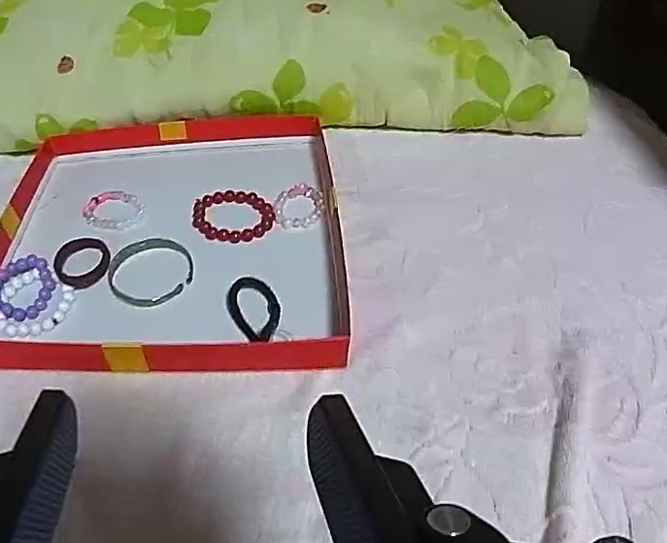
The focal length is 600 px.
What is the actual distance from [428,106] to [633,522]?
16.49 inches

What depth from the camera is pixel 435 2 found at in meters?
0.62

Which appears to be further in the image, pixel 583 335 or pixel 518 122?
pixel 518 122

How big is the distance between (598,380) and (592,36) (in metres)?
0.97

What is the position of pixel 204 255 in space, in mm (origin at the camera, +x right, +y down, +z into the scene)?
(-97, -12, 442)

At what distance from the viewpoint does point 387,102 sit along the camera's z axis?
0.57 meters

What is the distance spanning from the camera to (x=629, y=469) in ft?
1.08

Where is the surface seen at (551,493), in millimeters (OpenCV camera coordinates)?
(133, 127, 316)

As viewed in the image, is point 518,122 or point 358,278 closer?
point 358,278

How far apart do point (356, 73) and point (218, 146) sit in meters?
0.15

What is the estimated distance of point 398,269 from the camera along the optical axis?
44.7cm

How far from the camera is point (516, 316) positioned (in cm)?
42.2

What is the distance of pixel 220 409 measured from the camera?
34.9 centimetres

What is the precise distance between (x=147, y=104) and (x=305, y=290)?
0.26m

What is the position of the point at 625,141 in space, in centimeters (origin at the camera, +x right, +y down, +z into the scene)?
(34.3, -14.0, 61.6)

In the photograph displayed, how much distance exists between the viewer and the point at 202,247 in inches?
17.66

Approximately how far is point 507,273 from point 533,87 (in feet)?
0.75

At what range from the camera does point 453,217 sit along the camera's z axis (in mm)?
498

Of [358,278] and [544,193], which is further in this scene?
[544,193]

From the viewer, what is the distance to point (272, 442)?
0.33 m

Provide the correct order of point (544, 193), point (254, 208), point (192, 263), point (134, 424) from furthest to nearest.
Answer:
point (544, 193) → point (254, 208) → point (192, 263) → point (134, 424)

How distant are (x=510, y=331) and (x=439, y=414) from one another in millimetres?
92

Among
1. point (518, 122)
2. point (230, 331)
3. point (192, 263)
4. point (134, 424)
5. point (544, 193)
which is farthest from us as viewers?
point (518, 122)
